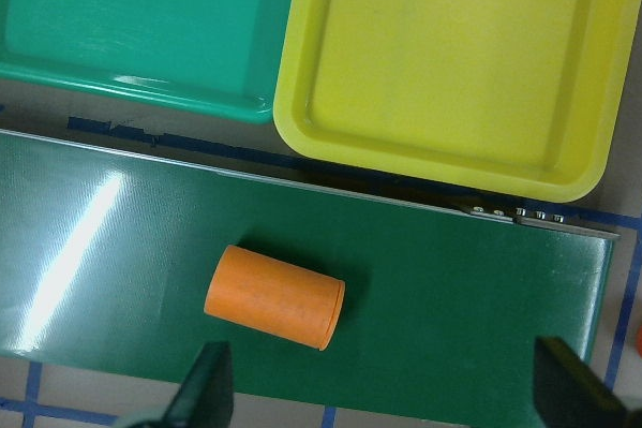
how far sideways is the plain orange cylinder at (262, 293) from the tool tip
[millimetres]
To line the gripper up with the plain orange cylinder at (262, 293), it needs to move 63 millimeters left.
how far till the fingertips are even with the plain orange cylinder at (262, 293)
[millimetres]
Counting only the direction the gripper points, the plain orange cylinder at (262, 293) is ahead of the jaw tips by 152 millimeters.
